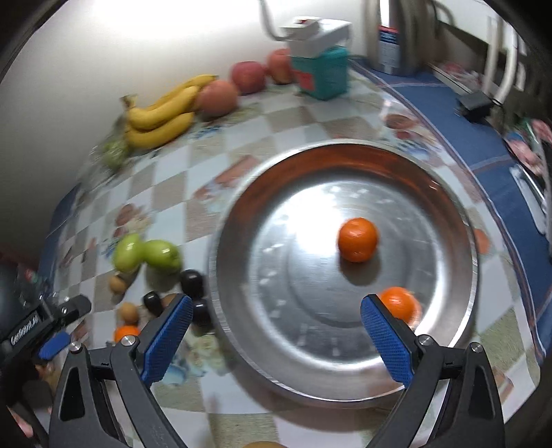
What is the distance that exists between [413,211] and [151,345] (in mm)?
227

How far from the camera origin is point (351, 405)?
102mm

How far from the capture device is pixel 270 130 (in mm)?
272

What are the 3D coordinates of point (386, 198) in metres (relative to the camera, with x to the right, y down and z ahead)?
(0.113, -0.039, 0.190)

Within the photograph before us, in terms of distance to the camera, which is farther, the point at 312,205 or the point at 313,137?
the point at 313,137

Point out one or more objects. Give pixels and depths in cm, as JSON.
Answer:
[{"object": "bowl", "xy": [445, 207], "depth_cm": 15.3}]

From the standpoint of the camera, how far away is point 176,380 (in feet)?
0.531

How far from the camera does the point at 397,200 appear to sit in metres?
0.186

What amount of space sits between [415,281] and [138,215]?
35.8cm

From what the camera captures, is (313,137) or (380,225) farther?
(313,137)

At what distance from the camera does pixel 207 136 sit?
1.003 ft

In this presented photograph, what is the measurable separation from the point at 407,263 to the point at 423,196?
7.2 cm

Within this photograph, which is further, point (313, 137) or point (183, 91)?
point (183, 91)

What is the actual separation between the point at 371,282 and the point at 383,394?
94mm

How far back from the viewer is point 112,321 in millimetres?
208

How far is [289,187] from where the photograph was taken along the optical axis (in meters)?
0.213

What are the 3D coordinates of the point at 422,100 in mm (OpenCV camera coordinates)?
(259, -242, 245)

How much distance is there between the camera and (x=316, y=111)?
272 mm
